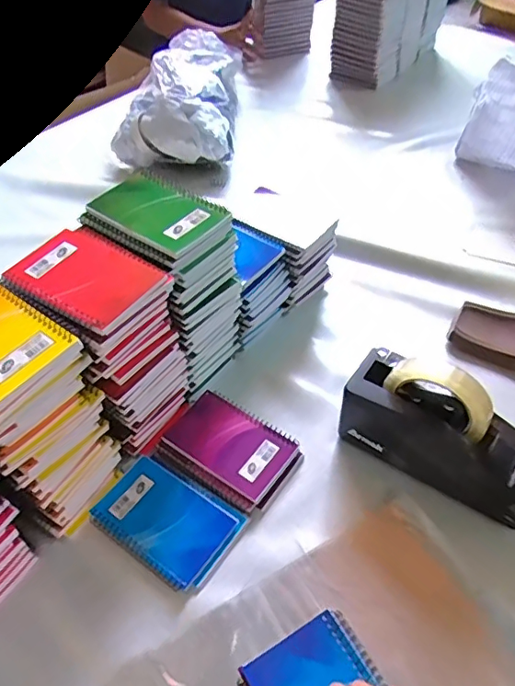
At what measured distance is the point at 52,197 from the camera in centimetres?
95.8

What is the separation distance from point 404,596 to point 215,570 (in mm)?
176

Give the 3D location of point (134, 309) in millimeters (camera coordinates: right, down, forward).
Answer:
(-106, -29, 458)

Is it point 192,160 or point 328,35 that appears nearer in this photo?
point 192,160

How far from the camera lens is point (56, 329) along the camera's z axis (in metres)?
0.42

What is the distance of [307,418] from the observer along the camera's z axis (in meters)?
0.62

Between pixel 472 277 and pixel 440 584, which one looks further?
pixel 472 277

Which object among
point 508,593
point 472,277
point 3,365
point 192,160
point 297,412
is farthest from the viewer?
point 192,160

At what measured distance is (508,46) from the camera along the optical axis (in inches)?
54.59

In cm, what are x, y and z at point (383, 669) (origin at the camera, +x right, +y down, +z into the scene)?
(10.9, 28.1, 45.5)

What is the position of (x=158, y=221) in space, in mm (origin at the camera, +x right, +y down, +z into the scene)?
(-98, -120, 522)

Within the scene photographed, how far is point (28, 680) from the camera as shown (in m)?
0.46

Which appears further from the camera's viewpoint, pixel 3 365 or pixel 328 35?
pixel 328 35

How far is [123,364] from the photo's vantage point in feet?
1.65

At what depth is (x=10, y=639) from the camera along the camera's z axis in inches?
18.64

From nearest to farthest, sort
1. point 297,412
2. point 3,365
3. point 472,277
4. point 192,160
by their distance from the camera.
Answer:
1. point 3,365
2. point 297,412
3. point 472,277
4. point 192,160

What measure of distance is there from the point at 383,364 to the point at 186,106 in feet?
2.17

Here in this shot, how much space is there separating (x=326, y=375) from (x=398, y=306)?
0.526 feet

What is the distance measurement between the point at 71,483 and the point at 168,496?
9.9 centimetres

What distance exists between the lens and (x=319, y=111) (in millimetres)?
1308

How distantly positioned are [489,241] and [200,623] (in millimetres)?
697

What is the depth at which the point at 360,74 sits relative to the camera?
1.23m

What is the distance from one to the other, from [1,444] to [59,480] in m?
0.10
